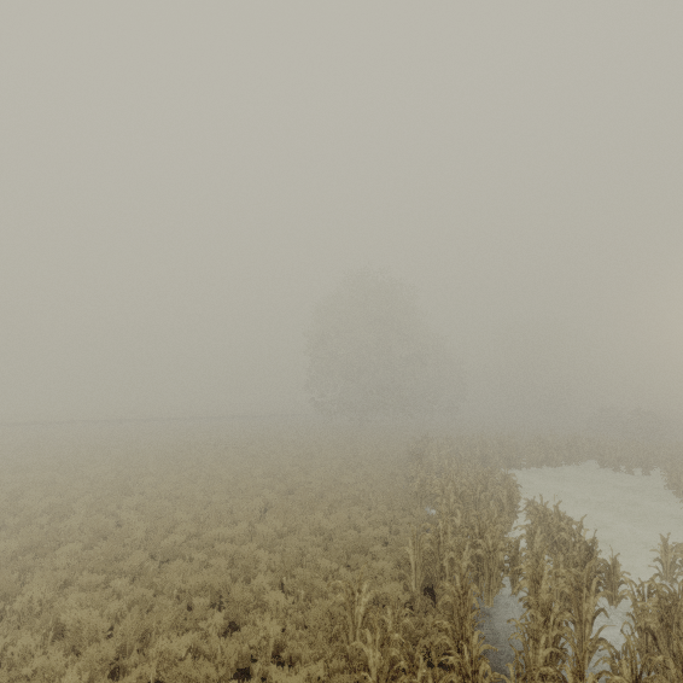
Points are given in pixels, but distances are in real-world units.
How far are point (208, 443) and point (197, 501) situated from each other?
1369cm

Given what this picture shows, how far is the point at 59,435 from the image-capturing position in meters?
31.3

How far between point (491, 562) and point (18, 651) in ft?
31.4

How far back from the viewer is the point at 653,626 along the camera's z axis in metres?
6.92

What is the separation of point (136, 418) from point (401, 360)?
32152 millimetres

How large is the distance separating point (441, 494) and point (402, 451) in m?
15.7

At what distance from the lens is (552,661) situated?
21.7ft

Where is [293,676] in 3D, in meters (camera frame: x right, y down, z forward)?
(-0.75, 5.28, 6.01)

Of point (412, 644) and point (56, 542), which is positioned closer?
point (412, 644)

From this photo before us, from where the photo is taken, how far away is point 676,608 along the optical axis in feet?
22.9

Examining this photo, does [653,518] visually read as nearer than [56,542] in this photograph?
No

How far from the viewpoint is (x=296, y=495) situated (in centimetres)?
1658

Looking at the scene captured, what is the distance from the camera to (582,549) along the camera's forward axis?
10.1 meters

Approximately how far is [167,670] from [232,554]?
400 centimetres

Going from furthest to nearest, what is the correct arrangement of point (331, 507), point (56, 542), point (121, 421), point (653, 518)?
point (121, 421) > point (653, 518) > point (331, 507) > point (56, 542)

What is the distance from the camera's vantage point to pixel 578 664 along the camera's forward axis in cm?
498

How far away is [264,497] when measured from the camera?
16.1 meters

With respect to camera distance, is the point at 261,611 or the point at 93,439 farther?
the point at 93,439

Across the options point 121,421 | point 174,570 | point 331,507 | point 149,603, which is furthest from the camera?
point 121,421

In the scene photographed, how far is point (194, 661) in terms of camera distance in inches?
268
